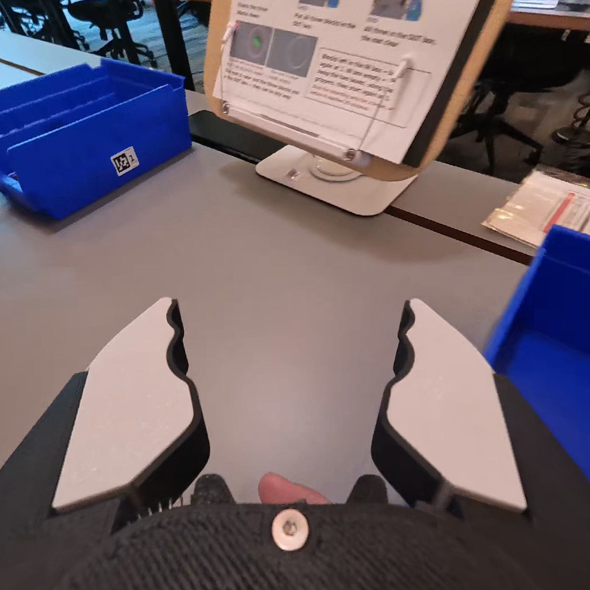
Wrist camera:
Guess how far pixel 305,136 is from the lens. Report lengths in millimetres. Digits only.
357
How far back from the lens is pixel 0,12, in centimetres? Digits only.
363.6
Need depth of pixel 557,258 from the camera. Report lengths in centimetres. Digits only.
26.4
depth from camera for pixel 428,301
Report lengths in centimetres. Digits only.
33.8
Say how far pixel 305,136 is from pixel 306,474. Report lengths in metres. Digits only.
0.337
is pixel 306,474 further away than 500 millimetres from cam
no
